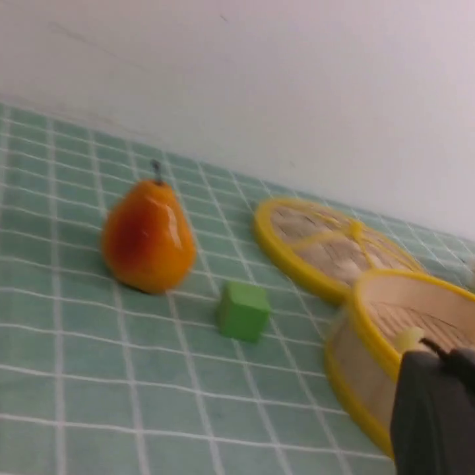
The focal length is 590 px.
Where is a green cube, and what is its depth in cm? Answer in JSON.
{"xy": [243, 307], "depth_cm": 47.4}
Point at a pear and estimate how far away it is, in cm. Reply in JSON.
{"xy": [146, 235], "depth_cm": 46.1}
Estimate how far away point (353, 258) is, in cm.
63.6
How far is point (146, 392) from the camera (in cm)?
39.9
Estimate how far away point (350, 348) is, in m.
0.467
